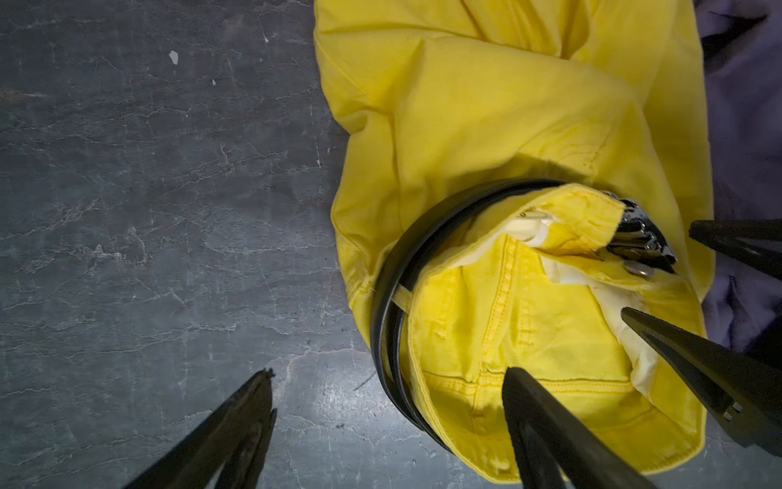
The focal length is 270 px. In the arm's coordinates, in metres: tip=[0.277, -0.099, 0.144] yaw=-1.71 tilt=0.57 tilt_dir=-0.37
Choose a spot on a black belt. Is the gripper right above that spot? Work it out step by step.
Black belt: at (416, 247)
Spot straight below the gripper: (371, 326)
Offset right in the picture ≈ 0.028 m
Offset up in the picture ≈ 0.049 m
Picture right, in the arm's axes = (cos(yaw), sin(yaw)) = (cos(-1.71), sin(-1.71)) = (-0.139, -0.990)
Picture up, in the arm's axes = (-sin(yaw), cos(yaw)) = (0.990, -0.139)
Move = offset right · picture right + offset up · picture up = 0.028 · (-0.139, -0.990) + 0.049 · (0.990, -0.139) = (0.045, -0.035) m
Target = tip + move = (0.277, -0.099) + (0.045, -0.035) = (0.322, -0.134) m
Length of the move = √(0.045² + (-0.035)²) = 0.057 m
Lined up (within 0.02 m)? 0.057 ≥ 0.02, so no
